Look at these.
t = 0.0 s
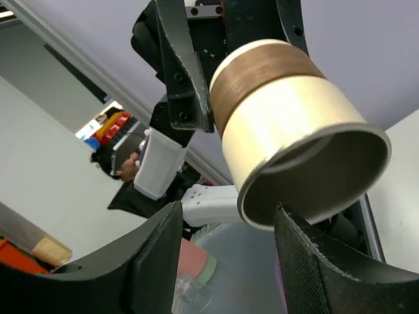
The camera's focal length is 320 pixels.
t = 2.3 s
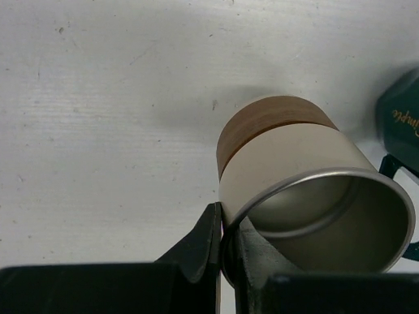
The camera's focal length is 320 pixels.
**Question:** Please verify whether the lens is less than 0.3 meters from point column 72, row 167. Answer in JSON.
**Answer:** {"result": true}

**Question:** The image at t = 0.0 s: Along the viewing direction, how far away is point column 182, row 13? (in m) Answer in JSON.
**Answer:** {"result_m": 0.23}

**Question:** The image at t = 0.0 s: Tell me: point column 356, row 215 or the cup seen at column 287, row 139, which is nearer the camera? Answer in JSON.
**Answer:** {"result": "cup seen at column 287, row 139"}

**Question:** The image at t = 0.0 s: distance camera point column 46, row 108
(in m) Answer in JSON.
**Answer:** {"result_m": 2.60}

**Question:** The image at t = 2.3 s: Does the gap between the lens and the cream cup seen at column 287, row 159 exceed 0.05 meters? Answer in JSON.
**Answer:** {"result": true}

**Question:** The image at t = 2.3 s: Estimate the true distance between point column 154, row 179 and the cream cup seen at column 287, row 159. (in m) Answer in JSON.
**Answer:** {"result_m": 0.14}

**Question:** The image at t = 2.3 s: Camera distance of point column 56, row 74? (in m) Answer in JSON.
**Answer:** {"result_m": 0.20}

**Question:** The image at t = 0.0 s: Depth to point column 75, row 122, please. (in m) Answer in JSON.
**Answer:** {"result_m": 2.69}

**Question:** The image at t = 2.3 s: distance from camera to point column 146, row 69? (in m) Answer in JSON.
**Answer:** {"result_m": 0.20}

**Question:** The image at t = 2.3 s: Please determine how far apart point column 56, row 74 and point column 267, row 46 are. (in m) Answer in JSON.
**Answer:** {"result_m": 0.13}

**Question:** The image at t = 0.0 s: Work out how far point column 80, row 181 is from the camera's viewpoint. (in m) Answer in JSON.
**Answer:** {"result_m": 2.39}

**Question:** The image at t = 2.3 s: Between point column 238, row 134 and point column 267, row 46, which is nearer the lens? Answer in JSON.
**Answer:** {"result": "point column 238, row 134"}

